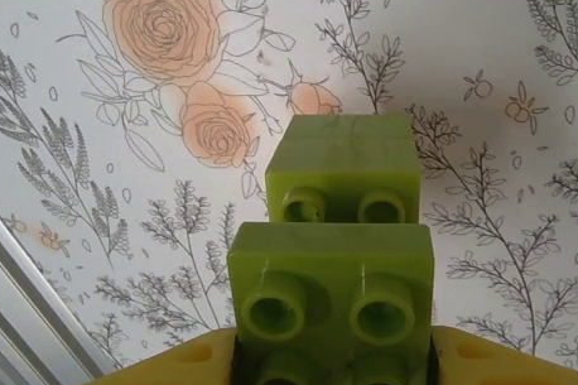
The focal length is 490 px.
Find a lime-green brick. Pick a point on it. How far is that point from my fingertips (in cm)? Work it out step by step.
Where the fingertips would meet: at (334, 353), depth ≈ 9.3 cm
Lime-green brick: at (331, 298), depth ≈ 8.0 cm
Forward = object depth - fingertip depth = 8.0 - 9.3 = -1.3 cm
Right of the fingertips ≈ -0.1 cm
Down from the fingertips ≈ -1.4 cm
Total distance = sqrt(forward^2 + right^2 + down^2) = sqrt((-1.3)^2 + (-0.1)^2 + (-1.4)^2) = 1.9 cm
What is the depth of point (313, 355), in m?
0.084
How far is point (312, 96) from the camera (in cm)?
17.3
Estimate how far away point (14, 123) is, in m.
0.192
